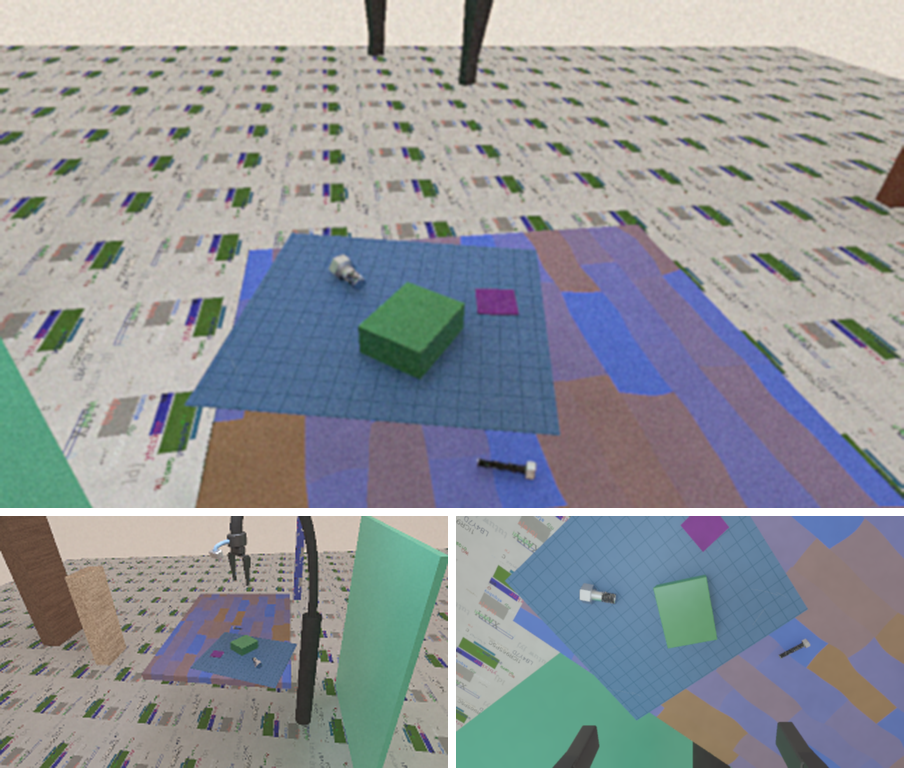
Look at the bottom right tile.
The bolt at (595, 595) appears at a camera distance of 363 mm.
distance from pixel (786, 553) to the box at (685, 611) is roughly 158 mm
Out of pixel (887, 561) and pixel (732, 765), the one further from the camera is pixel (732, 765).
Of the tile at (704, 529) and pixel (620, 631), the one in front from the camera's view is the tile at (704, 529).
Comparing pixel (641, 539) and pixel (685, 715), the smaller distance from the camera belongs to pixel (641, 539).
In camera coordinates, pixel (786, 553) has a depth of 352 mm.
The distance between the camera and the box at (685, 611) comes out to 349 mm.
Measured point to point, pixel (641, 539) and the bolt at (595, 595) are 99 mm apart.
